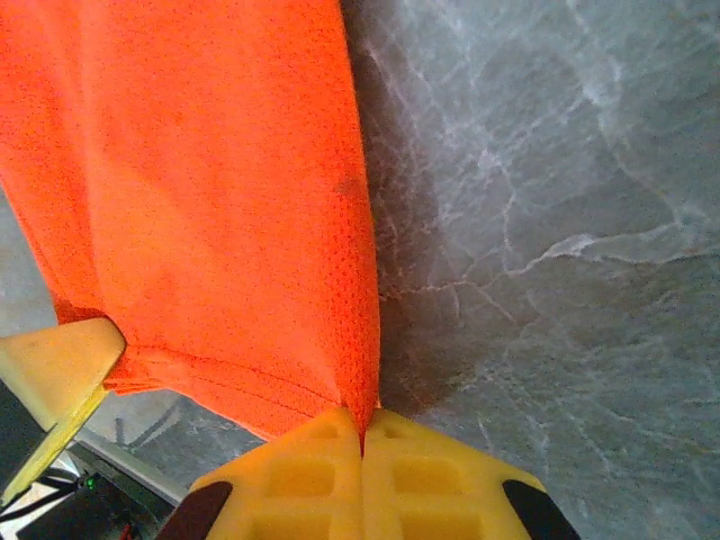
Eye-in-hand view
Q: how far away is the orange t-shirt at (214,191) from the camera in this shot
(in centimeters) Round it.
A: 10 centimeters
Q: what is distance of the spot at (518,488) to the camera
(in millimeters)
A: 61 millimeters
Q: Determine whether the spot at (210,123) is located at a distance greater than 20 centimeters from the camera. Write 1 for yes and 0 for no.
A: 0
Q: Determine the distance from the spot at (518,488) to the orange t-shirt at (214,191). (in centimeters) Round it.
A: 9 centimeters
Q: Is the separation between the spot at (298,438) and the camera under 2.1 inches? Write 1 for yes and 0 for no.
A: 0
